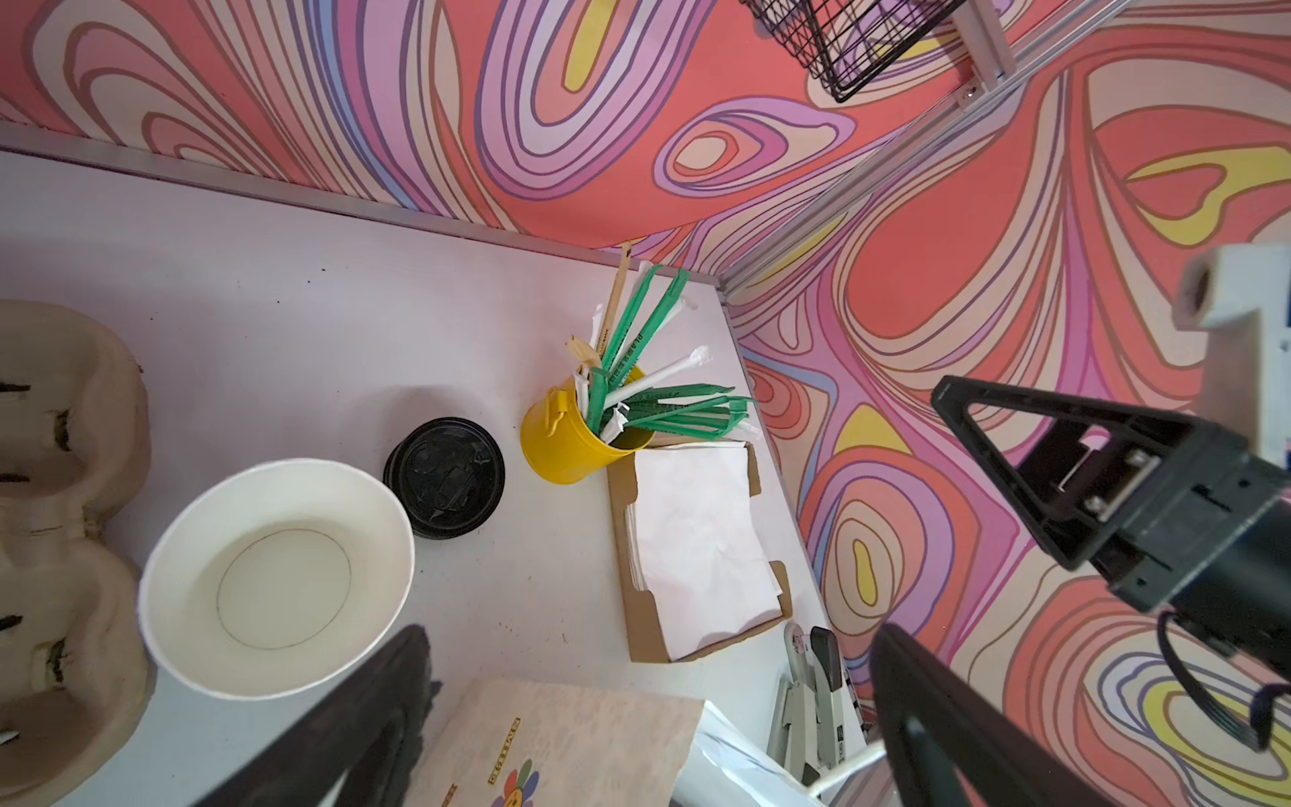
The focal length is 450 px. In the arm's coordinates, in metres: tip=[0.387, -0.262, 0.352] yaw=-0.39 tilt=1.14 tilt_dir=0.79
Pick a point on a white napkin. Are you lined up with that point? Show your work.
White napkin: at (706, 575)
Where the gripper would land if lowered straight down: (342, 672)
Error right in the image: about 0.325 m
Error up in the image: about 0.090 m
Image right, in the arm's axes = (cos(yaw), sin(yaw)) = (cos(-0.39), sin(-0.39)) = (0.925, -0.380)
Image up, in the arm's axes = (-sin(yaw), cos(yaw)) = (0.380, 0.925)
Move = error right * image right + error up * image up = 0.325 * (0.925, -0.380) + 0.090 * (0.380, 0.925) = (0.335, -0.040) m
New position = tip + move = (0.387, -0.262) + (0.335, -0.040) = (0.722, -0.302) m
Length of the move = sqrt(0.335^2 + (-0.040)^2) = 0.337 m
Lined up (within 0.02 m)? 0.337 >= 0.02, so no
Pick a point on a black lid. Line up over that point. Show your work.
Black lid: at (446, 472)
Where the gripper would land if lowered straight down: (342, 672)
Error right in the image: about 0.032 m
Error up in the image: about 0.138 m
Image right, in the arm's axes = (cos(yaw), sin(yaw)) = (cos(-0.39), sin(-0.39)) = (0.925, -0.380)
Image up, in the arm's axes = (-sin(yaw), cos(yaw)) = (0.380, 0.925)
Move = error right * image right + error up * image up = 0.032 * (0.925, -0.380) + 0.138 * (0.380, 0.925) = (0.082, 0.115) m
New position = tip + move = (0.387, -0.262) + (0.082, 0.115) = (0.469, -0.147) m
Length of the move = sqrt(0.082^2 + 0.115^2) = 0.141 m
Already lined up (within 0.02 m)? 0.141 >= 0.02, so no
